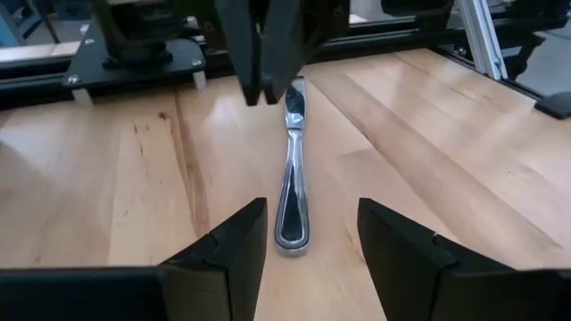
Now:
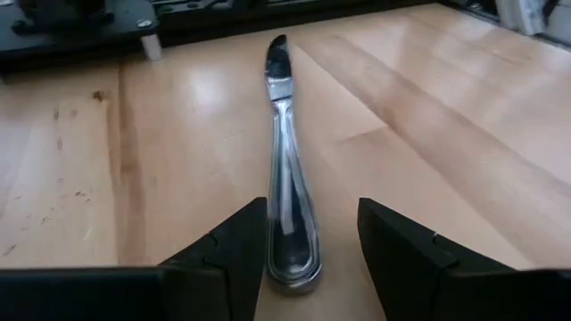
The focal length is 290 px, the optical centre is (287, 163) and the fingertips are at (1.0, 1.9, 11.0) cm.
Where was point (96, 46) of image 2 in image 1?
[159, 79]
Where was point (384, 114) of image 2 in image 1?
[371, 138]
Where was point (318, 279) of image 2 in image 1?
[308, 248]
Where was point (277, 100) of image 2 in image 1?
[291, 129]
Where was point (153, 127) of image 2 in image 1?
[204, 139]
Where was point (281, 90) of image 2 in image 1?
[294, 122]
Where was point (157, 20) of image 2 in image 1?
[205, 59]
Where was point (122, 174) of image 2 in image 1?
[188, 170]
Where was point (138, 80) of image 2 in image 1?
[190, 104]
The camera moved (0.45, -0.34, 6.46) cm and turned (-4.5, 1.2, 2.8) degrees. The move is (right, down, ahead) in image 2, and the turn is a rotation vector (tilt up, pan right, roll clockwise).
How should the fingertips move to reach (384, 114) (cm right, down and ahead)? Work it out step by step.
Same point in image 1: (371, 138)
Lens distortion: small
Corrected for the turn = (371, 138) rotated by (4.5, -1.2, -2.8) degrees = (363, 111)
Shift in x = 363 - 384 = -21 px
Pixels from centre = 363 - 287 = 76 px
Depth = (focal length * move right - pixels from centre * move ahead) / shift = (290 * 0.45 - 76 * 6.46) / (-21) = (130.5 - 490.96) / (-21) = -360.46 / (-21) = 17.2 cm
Right of the camera = (x - centre x) * depth / focal length = (384 - 287) * 17.2 / 290 = 5.8 cm
Down from the camera = (y - centre y) * depth / focal length = (114 - 163) * 17.2 / 290 = -2.9 cm
From the fingertips = (right, down, depth) - fingertips = (5.8, -2.9, 17.2) - (1.0, 1.9, 11.0) = (4.8, -4.8, 6.2) cm
Between the fingers? no
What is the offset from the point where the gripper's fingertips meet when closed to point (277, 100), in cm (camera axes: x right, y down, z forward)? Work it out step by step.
Same point in image 1: (291, 129)
Lens distortion: small
Corrected for the turn = (291, 129) rotated by (4.5, -1.2, -2.8) degrees = (283, 106)
Shift in x = 283 - 277 = 6 px, too small to triangulate
Depth by eye ≈ 16.8 cm
Right of the camera = (x - centre x) * depth / focal length = (277 - 287) * 16.8 / 290 = -0.6 cm
Down from the camera = (y - centre y) * depth / focal length = (100 - 163) * 16.8 / 290 = -3.6 cm
From the fingertips = (right, down, depth) - fingertips = (-0.6, -3.6, 16.8) - (1.0, 1.9, 11.0) = (-1.6, -5.5, 5.8) cm
Between the fingers? no
